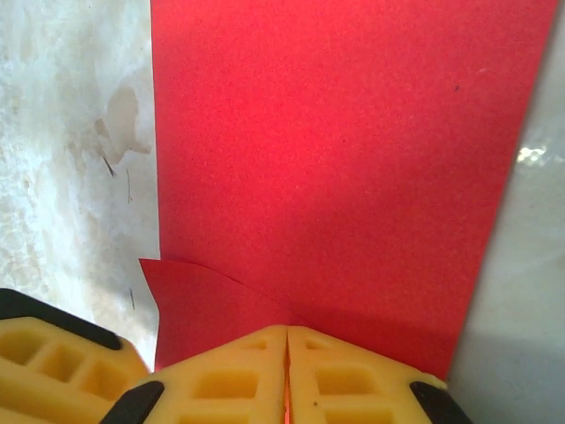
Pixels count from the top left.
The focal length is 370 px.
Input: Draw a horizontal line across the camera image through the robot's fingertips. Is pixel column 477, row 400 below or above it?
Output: below
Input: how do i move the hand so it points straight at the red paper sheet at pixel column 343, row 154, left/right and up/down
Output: right by 1.1 cm and up by 4.9 cm
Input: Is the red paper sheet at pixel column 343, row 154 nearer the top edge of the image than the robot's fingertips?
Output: yes
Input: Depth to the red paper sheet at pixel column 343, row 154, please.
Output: approx. 7.5 cm
